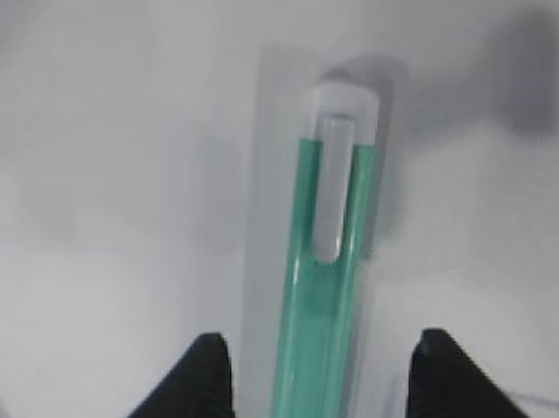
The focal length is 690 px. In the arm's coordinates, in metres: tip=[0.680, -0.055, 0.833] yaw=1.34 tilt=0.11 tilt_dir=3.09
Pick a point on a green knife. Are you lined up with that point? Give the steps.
Green knife: pixel (318, 362)
Going straight down, the gripper lands at: (317, 286)
Gap right in the image ~ 0.001 m
Gap up in the image ~ -0.018 m
Image right, in the arm's axes = (cos(yaw), sin(yaw)) = (cos(1.34), sin(1.34)) = (0.229, 0.973)
Image up, in the arm's axes = (-sin(yaw), cos(yaw)) = (-0.973, 0.229)
Move = gap right * image right + gap up * image up = 0.001 * (0.229, 0.973) + (-0.018) * (-0.973, 0.229) = (0.018, -0.003) m
Target = tip + move = (0.680, -0.055) + (0.018, -0.003) = (0.698, -0.058) m
Distance to move = sqrt(0.018**2 + (-0.003)**2) = 0.018 m
Lined up (within 0.02 m)? 0.018 < 0.02, so yes
